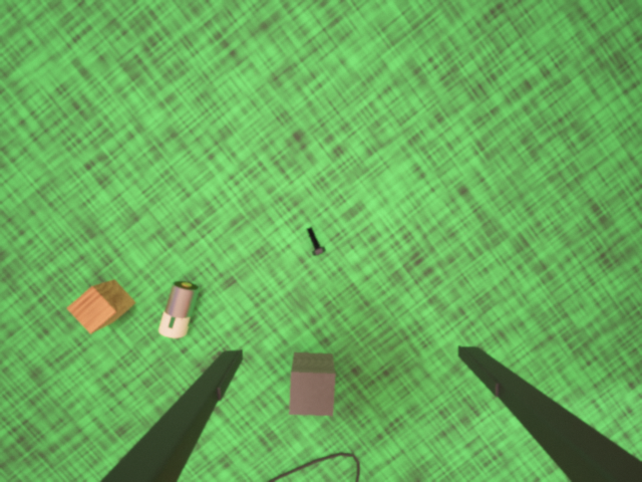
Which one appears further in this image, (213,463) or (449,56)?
(213,463)

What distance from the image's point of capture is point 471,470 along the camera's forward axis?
1.105ft

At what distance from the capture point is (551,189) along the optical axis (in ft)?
1.033

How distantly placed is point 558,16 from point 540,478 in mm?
496

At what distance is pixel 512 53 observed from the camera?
304mm

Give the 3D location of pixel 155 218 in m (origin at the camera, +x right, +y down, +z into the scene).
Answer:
(-0.169, -0.023, 0.308)

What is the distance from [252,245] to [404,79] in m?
0.229

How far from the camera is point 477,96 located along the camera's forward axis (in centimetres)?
30.6

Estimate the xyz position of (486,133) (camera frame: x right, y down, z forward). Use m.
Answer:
(0.170, -0.111, 0.309)

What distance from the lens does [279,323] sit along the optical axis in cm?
31.9

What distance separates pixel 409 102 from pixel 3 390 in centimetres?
52.0

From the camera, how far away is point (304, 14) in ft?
0.971

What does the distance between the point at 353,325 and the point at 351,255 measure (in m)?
0.076

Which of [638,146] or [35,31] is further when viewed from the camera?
[638,146]

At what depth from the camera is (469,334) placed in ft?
1.066

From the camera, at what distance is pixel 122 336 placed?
31.6cm
